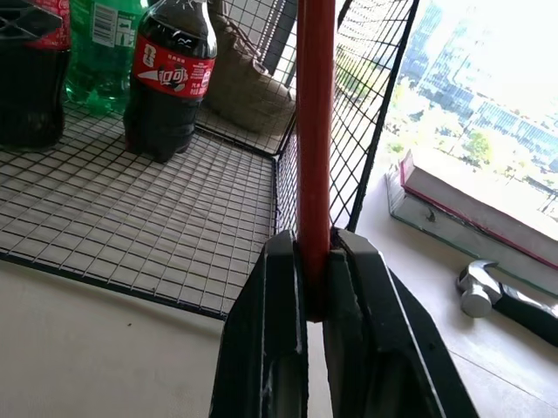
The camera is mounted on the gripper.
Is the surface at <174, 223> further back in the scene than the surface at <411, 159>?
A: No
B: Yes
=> A
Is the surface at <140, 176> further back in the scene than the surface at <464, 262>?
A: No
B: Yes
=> A
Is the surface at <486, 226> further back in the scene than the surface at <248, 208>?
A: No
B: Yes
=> B
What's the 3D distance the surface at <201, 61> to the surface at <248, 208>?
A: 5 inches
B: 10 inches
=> A
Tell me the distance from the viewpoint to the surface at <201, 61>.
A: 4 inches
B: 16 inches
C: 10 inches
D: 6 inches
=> C
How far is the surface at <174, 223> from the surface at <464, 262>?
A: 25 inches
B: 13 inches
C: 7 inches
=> B
